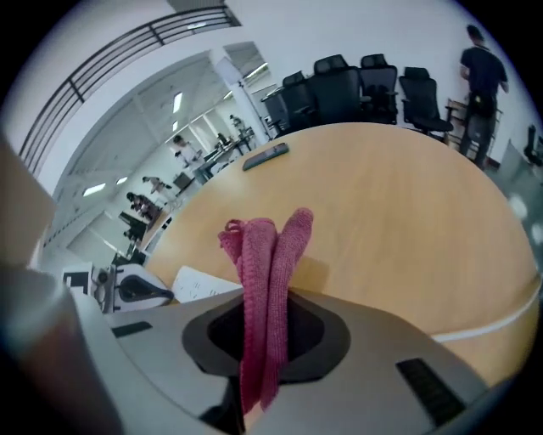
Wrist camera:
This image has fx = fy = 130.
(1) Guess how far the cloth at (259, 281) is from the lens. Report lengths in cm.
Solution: 7.9 centimetres
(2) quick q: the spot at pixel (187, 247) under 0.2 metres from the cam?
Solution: no
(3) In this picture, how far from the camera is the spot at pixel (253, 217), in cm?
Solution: 24.7 centimetres
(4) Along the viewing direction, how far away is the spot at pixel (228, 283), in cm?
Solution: 17.8 centimetres
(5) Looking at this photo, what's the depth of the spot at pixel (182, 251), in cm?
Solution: 29.2 centimetres
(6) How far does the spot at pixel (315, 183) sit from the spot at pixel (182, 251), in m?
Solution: 0.348 metres
